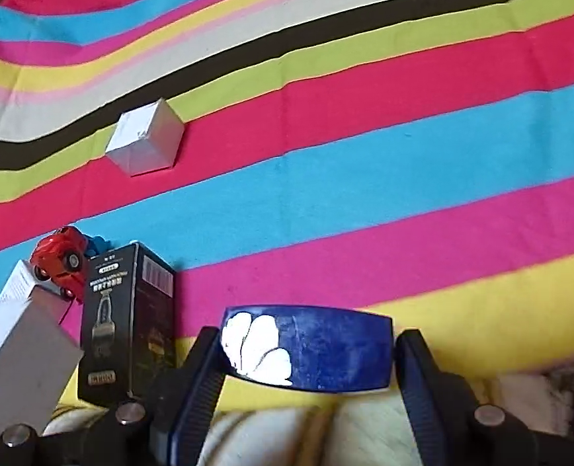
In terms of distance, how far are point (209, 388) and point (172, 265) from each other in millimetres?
154

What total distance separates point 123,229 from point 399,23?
26.0 centimetres

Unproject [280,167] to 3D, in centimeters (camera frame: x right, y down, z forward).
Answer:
(-0.4, -4.0, 24.8)

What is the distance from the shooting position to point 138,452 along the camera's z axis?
0.230ft

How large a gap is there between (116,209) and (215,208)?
9.6 centimetres

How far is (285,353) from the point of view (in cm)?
10.5

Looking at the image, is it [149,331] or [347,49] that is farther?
[347,49]

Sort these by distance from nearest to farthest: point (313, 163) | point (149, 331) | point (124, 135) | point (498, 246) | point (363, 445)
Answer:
point (363, 445) < point (498, 246) < point (149, 331) < point (313, 163) < point (124, 135)

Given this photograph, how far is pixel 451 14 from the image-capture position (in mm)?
265

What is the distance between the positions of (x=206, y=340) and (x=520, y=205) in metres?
0.160

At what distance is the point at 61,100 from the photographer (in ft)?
1.461

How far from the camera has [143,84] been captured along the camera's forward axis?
0.376 metres

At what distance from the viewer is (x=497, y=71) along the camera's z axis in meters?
0.222

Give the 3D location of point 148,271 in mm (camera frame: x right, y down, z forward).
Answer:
(-75, 21, 210)

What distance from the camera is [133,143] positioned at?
0.266 m

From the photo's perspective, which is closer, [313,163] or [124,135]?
[313,163]

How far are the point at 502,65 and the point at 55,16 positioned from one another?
606 millimetres

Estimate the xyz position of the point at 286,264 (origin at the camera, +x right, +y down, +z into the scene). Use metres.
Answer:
(-0.001, 0.017, 0.213)

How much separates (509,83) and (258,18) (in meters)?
0.249

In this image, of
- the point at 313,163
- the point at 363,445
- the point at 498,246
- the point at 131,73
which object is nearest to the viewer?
the point at 363,445

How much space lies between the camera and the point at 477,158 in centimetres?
20.0

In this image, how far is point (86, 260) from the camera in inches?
9.43

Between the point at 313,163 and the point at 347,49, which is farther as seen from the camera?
the point at 347,49
